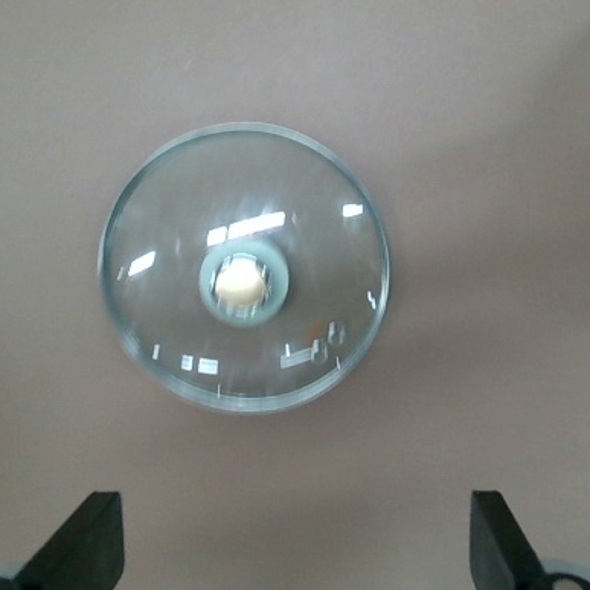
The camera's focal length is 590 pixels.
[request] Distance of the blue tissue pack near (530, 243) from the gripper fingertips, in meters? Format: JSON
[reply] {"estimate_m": null}
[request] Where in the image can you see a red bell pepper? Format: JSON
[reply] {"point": null}
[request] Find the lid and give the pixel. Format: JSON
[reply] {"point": [243, 267]}
